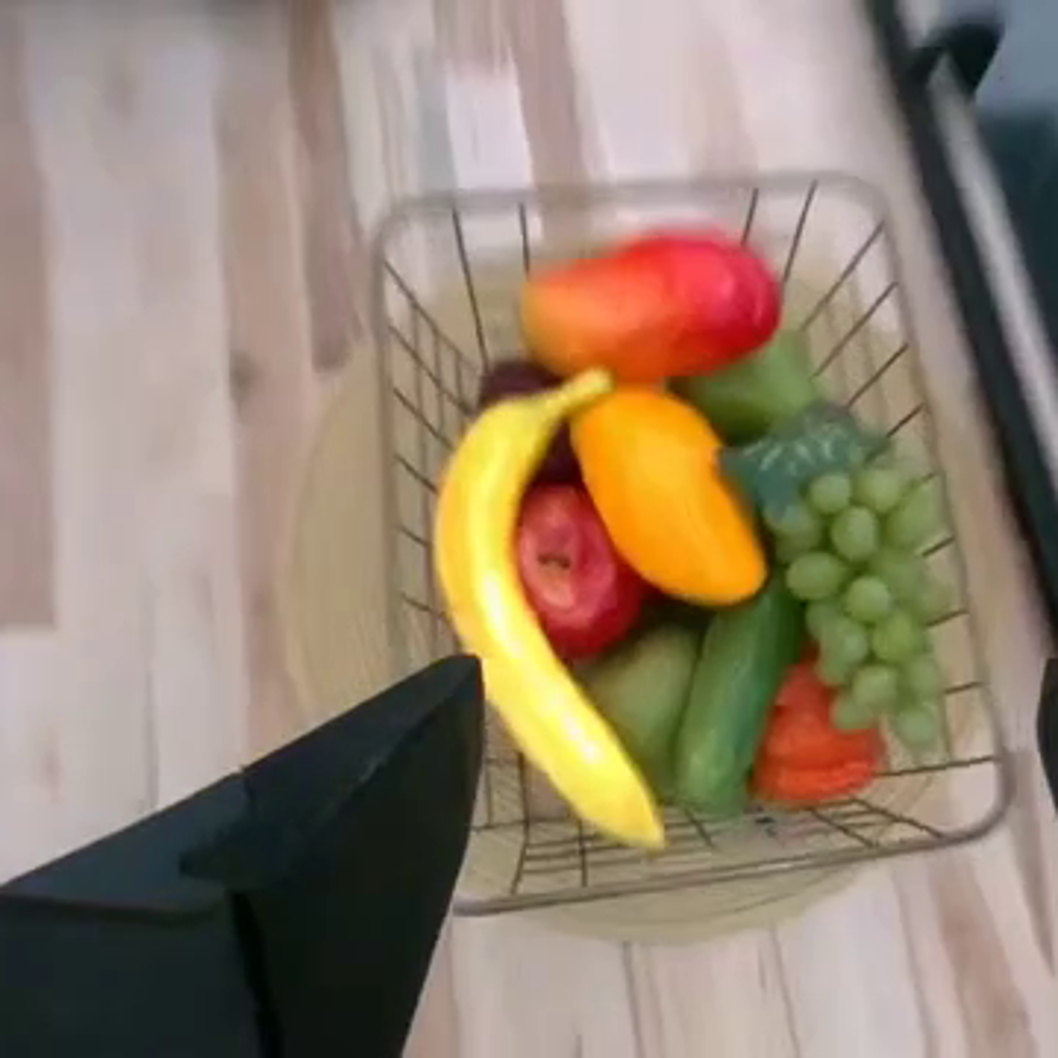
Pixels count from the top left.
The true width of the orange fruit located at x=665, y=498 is 5.0 centimetres.
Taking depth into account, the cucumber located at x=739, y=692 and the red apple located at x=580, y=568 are 8.2 centimetres apart.
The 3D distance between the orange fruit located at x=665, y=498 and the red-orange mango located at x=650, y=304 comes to 8.5 centimetres.
